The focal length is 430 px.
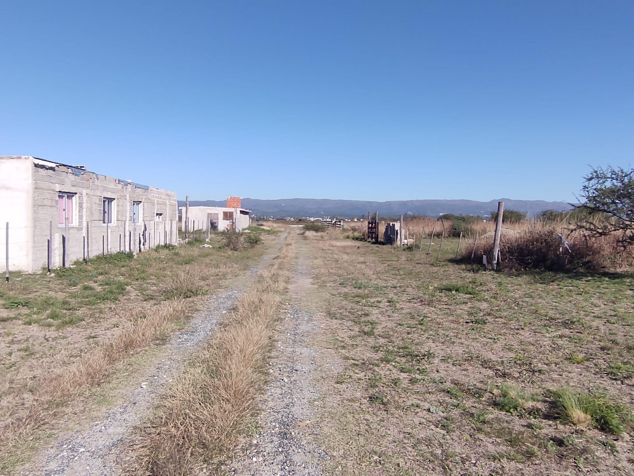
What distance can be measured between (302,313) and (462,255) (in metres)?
10.9

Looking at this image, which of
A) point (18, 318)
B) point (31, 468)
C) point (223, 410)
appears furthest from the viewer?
point (18, 318)

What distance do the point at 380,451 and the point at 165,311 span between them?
18.9 feet

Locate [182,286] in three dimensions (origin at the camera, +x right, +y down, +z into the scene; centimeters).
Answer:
(-341, 122, 1081)

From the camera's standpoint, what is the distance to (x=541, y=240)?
1462 cm

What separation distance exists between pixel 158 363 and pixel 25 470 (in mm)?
2449

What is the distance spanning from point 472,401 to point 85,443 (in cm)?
376

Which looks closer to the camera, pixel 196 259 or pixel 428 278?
pixel 428 278

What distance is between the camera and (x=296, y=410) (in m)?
4.39

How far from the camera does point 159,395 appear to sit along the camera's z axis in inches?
184

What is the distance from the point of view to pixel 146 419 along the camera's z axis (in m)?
4.11

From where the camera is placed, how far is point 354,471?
131 inches

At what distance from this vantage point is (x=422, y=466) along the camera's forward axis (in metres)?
3.38

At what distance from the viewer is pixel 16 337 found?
6.69 metres

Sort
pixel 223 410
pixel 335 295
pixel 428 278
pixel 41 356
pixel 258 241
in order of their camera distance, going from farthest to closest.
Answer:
pixel 258 241
pixel 428 278
pixel 335 295
pixel 41 356
pixel 223 410

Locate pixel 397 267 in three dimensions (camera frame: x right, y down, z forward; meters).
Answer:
(3.19, 1.15, 16.86)

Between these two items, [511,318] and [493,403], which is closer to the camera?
[493,403]

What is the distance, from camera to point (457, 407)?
173 inches

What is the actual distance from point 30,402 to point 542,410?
5296 mm

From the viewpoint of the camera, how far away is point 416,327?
769 centimetres

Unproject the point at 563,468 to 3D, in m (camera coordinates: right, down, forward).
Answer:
(1.90, 1.78, 3.29)

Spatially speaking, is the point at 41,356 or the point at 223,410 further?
the point at 41,356

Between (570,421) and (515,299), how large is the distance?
248 inches
